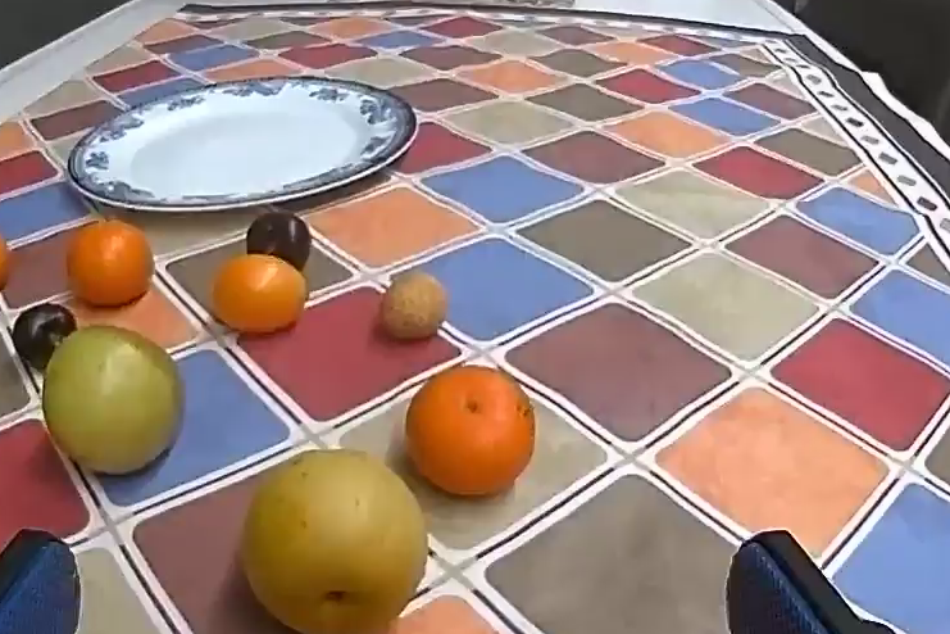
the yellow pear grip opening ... 4.7cm.
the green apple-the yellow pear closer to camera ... The yellow pear.
